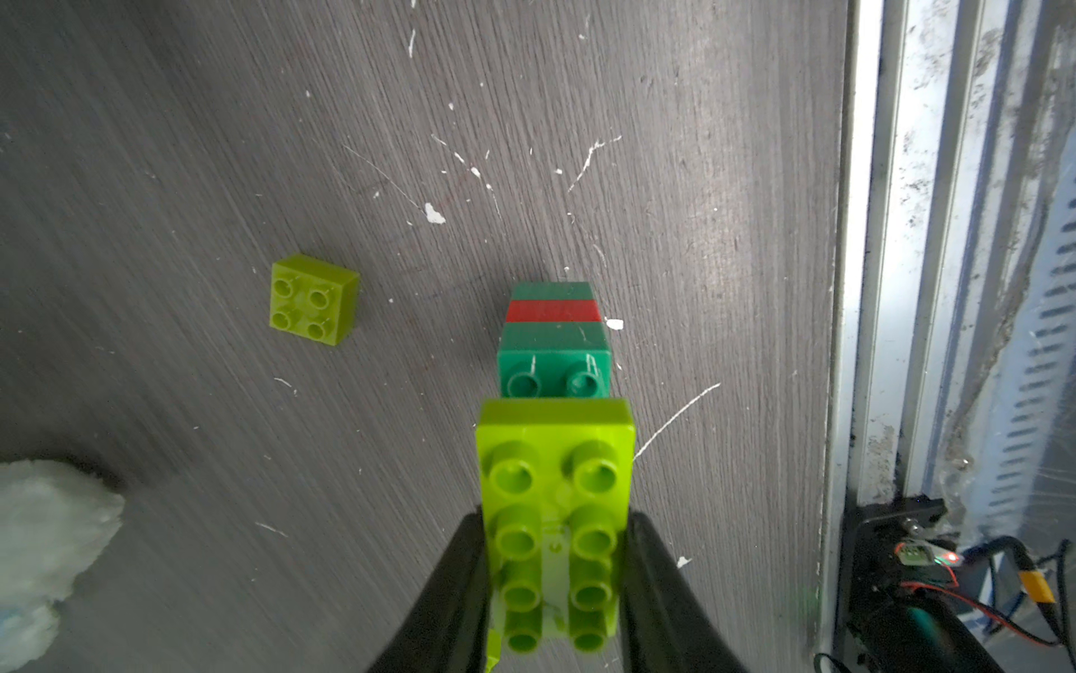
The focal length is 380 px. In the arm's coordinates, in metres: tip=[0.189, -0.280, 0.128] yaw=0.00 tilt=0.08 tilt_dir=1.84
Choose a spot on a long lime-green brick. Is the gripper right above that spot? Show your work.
Long lime-green brick: at (556, 443)
Going straight down, the gripper lands at: (548, 536)
Offset right in the image: about 0.001 m
Offset up in the image: about 0.041 m
Image right, in the arm's axes = (cos(yaw), sin(yaw)) = (cos(0.00), sin(0.00)) = (1.000, 0.000)
Image up, in the arm's axes = (-sin(yaw), cos(yaw)) = (0.000, 1.000)
Move = offset right * image right + offset up * image up = 0.001 * (1.000, 0.000) + 0.041 * (0.000, 1.000) = (0.001, 0.041) m
Target = tip + move = (0.189, -0.280) + (0.001, 0.041) = (0.190, -0.239) m
Distance to move = sqrt(0.001^2 + 0.041^2) = 0.041 m
Lined up (within 0.02 m)? 0.041 >= 0.02, so no
